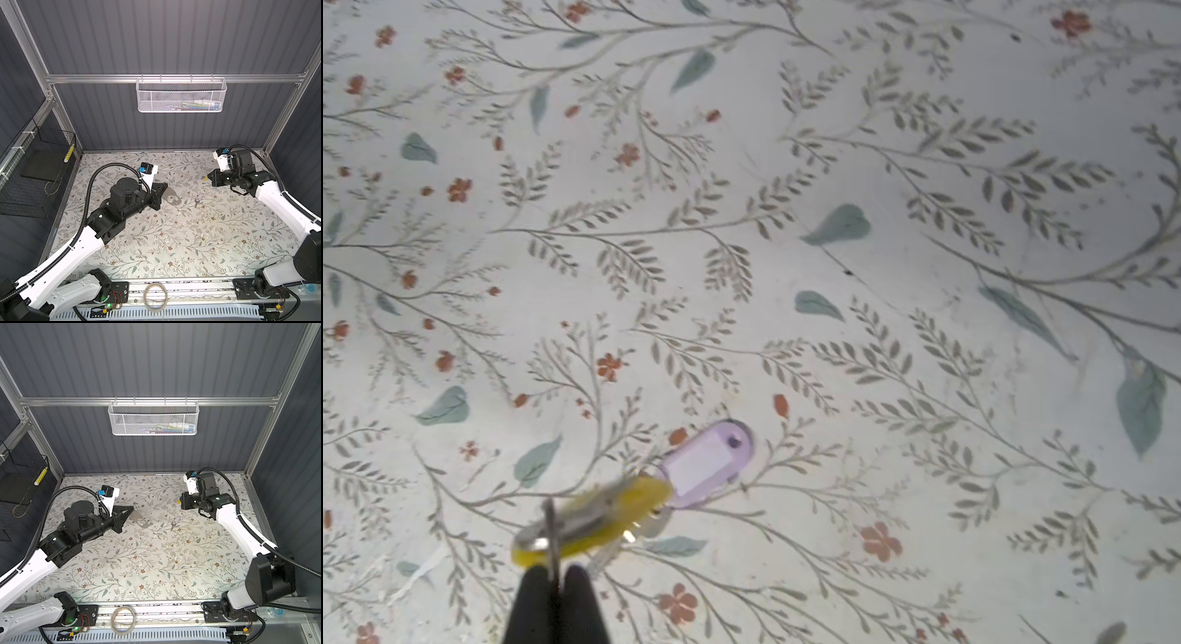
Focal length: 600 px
Which one is closer up, the point at (x=437, y=629) or the point at (x=876, y=51)? Answer: The point at (x=437, y=629)
Camera-to-point at (x=932, y=178) range in meters? Answer: About 0.327 m
Does the point at (x=631, y=293) fall at a range of less than 0.61 m from the camera? Yes or no? Answer: Yes
Guess how far the point at (x=979, y=47) is from the lens. Report lengths in meters. Answer: About 0.341 m
Please tell me the depth of the point at (x=869, y=106) as seen from the camera. Report lengths in meters. Answer: About 0.336 m
